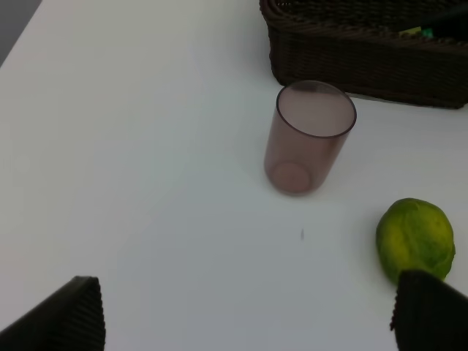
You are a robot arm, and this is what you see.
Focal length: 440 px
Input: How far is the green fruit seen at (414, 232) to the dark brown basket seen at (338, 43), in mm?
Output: 209 millimetres
